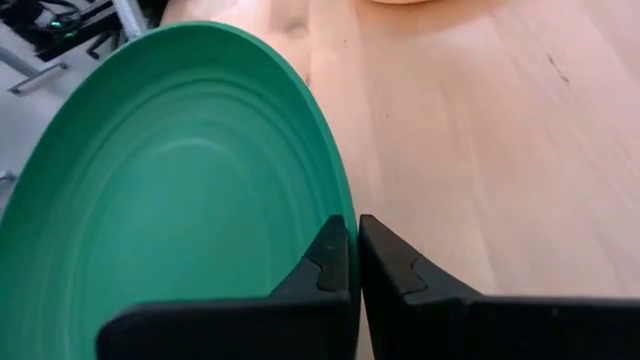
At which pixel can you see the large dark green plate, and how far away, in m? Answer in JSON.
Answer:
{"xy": [171, 180], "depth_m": 0.182}

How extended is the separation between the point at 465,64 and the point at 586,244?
0.130 m

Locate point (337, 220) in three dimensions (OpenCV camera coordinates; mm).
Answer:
(5, 12, 98)

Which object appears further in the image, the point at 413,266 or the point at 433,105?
the point at 433,105

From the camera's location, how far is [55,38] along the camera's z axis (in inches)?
20.70

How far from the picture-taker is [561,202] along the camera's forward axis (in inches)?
5.85

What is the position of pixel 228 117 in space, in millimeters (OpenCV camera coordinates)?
(-49, -34, 173)

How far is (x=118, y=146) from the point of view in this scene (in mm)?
201

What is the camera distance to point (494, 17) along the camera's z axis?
0.223m

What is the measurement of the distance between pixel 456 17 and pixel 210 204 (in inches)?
8.53

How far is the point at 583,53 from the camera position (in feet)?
0.596

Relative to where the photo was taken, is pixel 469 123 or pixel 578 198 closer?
pixel 578 198

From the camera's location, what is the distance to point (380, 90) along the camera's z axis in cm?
23.3

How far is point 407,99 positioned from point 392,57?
46 mm

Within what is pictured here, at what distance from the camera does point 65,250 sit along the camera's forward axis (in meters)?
0.194

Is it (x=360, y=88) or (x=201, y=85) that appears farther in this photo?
(x=360, y=88)

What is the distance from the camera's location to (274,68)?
0.145m

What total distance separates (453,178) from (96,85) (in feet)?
0.702
